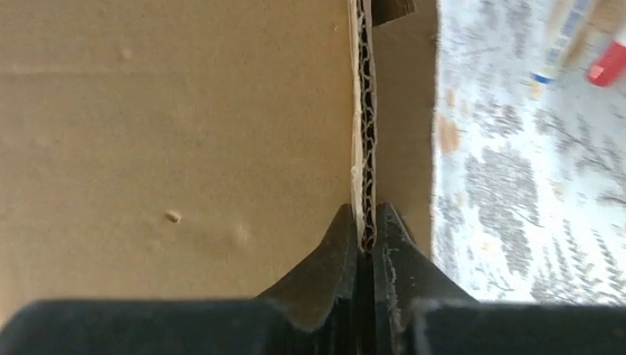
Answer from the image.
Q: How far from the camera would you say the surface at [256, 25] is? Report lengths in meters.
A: Roughly 0.130 m from the viewpoint.
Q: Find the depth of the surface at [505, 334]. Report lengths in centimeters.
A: Approximately 3.2 cm.
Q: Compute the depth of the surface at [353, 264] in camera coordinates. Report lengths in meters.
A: The camera is 0.097 m from the surface at [353, 264].
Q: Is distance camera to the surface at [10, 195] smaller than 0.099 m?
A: nope
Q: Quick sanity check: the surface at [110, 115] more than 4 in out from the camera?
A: yep
